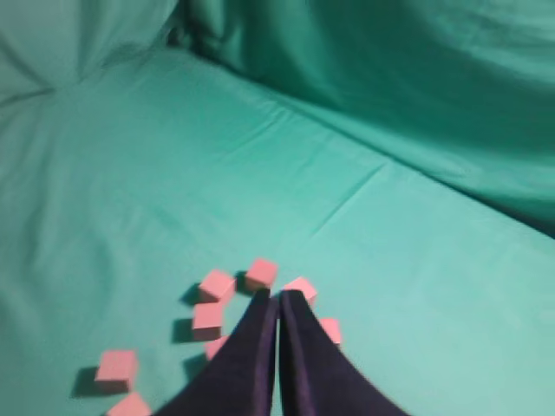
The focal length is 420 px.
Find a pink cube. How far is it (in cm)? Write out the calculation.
Location: (118, 367)
Edge pixels: (116, 350), (116, 392)
Span in the image = 392 − 350 = 42 px
Physical span ≈ 4.0 cm
Distance = focal length × physical span ÷ span in the image = 420 × 4.0 ÷ 42 = 40.0 cm
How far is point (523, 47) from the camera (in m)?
0.55
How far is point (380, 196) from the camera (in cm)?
67.7
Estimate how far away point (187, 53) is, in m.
0.99
